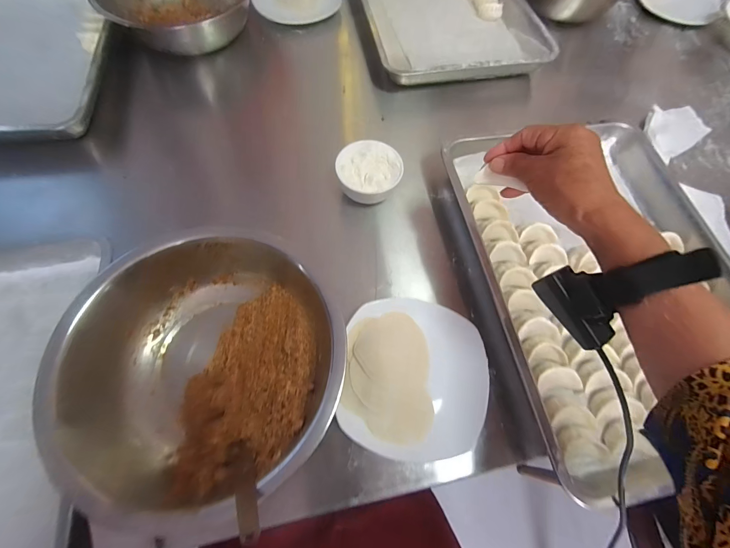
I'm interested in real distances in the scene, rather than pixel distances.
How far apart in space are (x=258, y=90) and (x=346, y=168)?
477 mm

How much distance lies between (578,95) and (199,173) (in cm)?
92.7

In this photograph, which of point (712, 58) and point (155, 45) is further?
point (712, 58)

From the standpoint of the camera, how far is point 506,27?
2.295 feet

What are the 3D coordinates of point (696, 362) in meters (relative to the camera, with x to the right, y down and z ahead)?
(0.209, 0.056, 0.199)

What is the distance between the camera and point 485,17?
71.1cm

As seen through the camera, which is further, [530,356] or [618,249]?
[530,356]

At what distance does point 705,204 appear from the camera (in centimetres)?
51.6

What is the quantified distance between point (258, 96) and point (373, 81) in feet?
1.009

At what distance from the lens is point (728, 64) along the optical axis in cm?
70.6

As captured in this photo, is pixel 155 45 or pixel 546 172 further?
pixel 155 45

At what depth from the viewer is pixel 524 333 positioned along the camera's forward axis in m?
0.409

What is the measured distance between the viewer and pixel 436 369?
0.387 m

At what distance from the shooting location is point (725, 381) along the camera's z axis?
188 millimetres

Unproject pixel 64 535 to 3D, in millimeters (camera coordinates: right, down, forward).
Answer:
(-268, 233, 281)

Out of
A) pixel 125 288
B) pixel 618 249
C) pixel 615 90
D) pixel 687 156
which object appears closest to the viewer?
pixel 618 249

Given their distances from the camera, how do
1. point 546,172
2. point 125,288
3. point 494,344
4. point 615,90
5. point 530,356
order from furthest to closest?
point 615,90 → point 494,344 → point 530,356 → point 125,288 → point 546,172

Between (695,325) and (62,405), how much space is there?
530mm

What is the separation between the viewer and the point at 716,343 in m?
0.195

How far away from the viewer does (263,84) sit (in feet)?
2.483

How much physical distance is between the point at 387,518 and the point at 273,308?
290 mm

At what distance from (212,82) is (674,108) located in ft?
3.116

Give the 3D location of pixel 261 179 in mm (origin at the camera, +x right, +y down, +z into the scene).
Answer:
(-333, -303, 1018)
